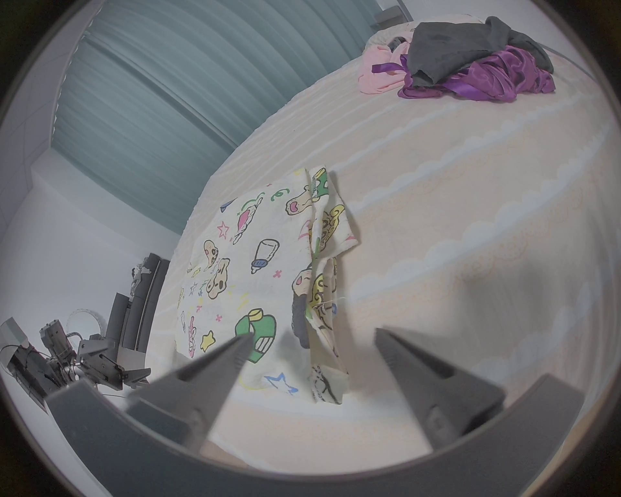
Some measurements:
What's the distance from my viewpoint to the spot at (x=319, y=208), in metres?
~0.152 metres.
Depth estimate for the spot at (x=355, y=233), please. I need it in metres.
~0.143 metres.
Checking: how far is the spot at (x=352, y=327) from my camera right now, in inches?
~4.2 inches.
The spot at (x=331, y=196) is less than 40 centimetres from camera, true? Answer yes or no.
Yes.
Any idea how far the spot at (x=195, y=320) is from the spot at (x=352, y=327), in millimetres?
~175 millimetres.
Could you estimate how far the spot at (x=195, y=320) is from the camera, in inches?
~6.5 inches.
